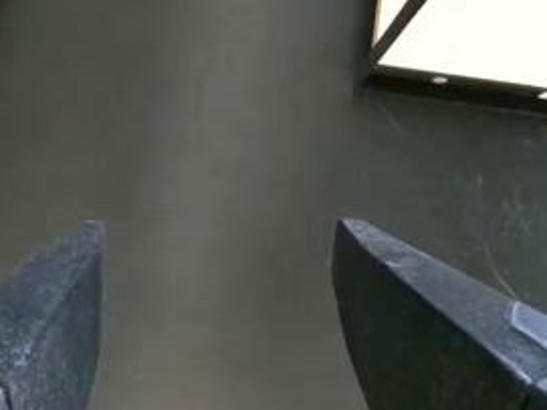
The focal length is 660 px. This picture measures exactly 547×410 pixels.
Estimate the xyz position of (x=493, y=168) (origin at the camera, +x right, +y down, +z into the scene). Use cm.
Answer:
(11.8, -2.1, 37.9)

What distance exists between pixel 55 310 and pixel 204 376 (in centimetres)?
30.1

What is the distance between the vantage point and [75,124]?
0.369m

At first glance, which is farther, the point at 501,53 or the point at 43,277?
the point at 501,53

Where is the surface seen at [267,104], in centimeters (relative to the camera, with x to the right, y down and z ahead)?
(-0.4, -5.8, 37.6)

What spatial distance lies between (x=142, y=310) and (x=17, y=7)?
0.196 metres

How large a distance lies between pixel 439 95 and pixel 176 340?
0.653 ft

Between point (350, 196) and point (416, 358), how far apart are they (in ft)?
0.961

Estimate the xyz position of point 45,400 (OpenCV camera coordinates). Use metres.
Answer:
(-0.025, 0.021, 0.070)

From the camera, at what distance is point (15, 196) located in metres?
0.364

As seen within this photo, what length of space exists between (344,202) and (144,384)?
0.148 meters

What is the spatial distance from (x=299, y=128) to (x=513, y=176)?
0.118 m

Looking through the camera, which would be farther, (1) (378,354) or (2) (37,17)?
(2) (37,17)

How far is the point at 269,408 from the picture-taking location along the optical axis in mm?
363

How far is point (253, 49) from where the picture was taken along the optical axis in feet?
1.241

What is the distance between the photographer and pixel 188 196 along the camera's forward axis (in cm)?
36.9

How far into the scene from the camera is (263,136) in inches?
14.74

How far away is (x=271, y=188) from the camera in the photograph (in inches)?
14.66

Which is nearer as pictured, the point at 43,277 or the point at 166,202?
the point at 43,277

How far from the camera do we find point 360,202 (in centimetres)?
37.4

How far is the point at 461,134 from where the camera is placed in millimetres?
380
